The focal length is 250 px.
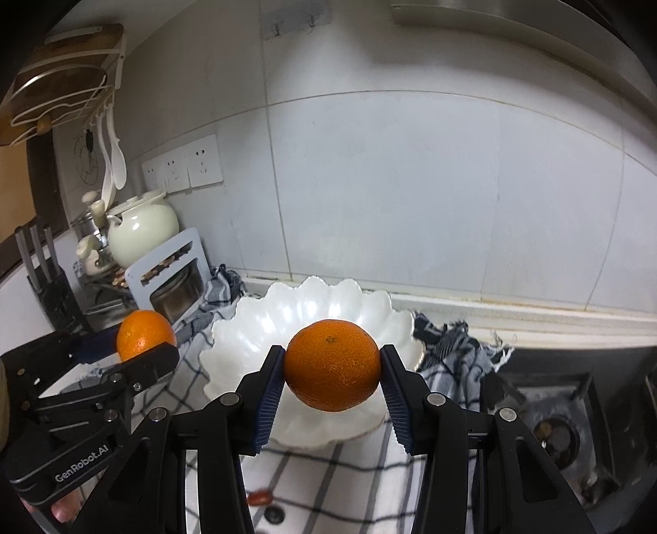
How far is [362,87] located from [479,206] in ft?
0.751

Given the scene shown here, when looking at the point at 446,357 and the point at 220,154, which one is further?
the point at 220,154

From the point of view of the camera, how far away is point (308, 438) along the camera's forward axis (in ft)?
0.749

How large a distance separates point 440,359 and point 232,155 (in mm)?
453

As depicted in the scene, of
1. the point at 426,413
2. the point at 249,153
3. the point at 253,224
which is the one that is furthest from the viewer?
the point at 253,224

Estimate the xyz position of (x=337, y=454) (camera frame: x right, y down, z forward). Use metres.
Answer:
(0.006, 0.193, 0.237)

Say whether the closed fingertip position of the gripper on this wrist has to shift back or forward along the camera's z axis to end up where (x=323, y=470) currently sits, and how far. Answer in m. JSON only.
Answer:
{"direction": "forward", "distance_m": 0.091}

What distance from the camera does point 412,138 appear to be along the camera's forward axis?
0.282 meters

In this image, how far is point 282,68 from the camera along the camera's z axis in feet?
0.872

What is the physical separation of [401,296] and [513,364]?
21.9 centimetres

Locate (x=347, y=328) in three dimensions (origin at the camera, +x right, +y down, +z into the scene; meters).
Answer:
(0.007, 0.021, 0.116)

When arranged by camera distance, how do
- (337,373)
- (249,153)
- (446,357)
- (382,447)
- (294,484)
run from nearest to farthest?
1. (337,373)
2. (294,484)
3. (382,447)
4. (446,357)
5. (249,153)

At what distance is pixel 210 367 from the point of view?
28.4cm

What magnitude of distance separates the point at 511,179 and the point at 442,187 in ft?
0.344

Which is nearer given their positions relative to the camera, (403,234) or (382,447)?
(382,447)

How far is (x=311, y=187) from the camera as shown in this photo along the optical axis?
1.195ft

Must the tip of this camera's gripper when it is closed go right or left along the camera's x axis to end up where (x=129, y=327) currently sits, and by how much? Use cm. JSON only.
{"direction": "left", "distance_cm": 12.6}

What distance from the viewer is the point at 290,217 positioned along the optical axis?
403 millimetres

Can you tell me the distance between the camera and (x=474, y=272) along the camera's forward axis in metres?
0.355

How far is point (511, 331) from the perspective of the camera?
1.171 ft

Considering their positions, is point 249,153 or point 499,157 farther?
point 249,153

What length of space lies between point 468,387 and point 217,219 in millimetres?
500

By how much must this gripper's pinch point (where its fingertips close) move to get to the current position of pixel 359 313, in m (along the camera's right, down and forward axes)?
(0.041, 0.013, 0.268)

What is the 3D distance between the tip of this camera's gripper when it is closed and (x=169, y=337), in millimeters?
103

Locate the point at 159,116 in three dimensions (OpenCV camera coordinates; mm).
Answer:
(-359, -346, 347)

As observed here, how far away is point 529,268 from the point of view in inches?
12.45

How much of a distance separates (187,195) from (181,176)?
0.043m
